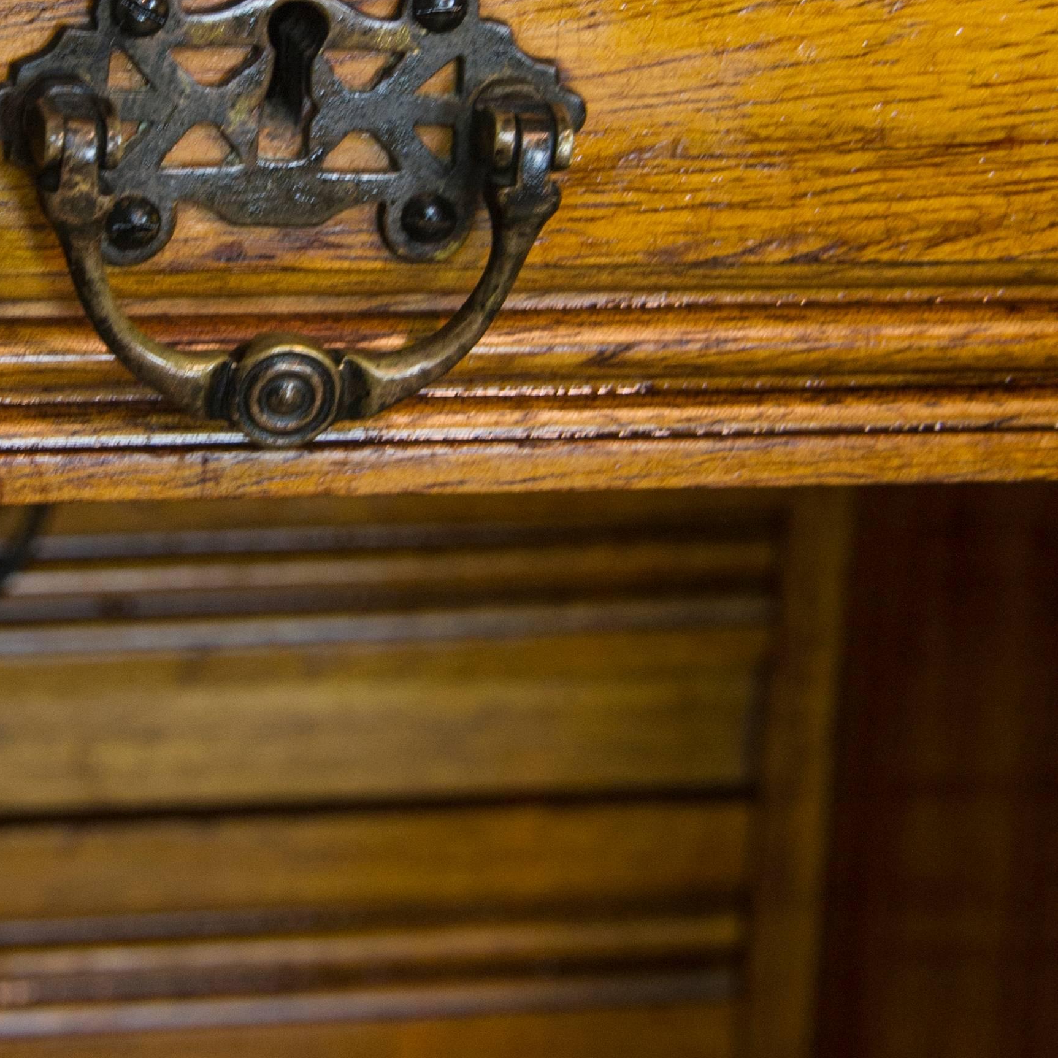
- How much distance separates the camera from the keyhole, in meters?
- 0.540m
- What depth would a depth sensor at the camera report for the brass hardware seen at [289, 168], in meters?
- 0.545m
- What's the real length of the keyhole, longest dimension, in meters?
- 0.025m
